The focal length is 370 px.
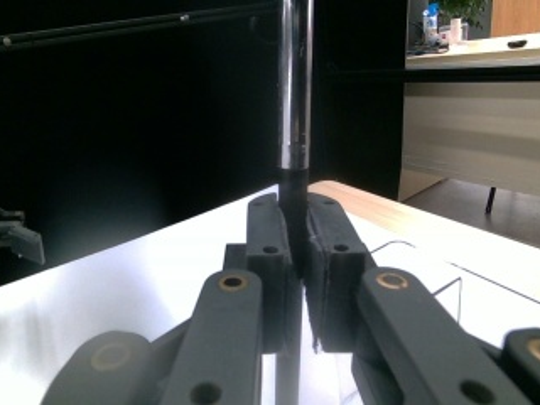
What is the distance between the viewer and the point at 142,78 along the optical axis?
44.30 inches

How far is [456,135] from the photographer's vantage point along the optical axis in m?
1.47

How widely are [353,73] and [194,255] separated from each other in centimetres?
103.1

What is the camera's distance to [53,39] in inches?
38.36

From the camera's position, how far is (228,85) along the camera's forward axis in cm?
130.2

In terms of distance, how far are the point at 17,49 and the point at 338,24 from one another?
0.99 m

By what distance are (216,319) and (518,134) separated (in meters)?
1.52

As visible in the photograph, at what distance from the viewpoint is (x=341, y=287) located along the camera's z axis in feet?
0.26

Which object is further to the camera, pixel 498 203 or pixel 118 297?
pixel 498 203

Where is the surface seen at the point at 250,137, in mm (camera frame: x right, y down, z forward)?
(-75, -246, 1391)

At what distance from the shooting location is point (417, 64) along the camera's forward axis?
132.2 centimetres

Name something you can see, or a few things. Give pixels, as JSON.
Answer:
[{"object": "pen", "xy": [294, 102]}]

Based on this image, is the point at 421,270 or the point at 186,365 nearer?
the point at 186,365

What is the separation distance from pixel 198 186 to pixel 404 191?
1.08m

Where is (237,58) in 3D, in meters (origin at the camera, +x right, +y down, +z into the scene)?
(-0.118, -0.513, 1.297)

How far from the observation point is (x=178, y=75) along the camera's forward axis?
119.0 centimetres

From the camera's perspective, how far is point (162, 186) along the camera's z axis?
4.046 ft

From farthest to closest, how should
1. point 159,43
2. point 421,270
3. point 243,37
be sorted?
point 243,37 > point 159,43 > point 421,270
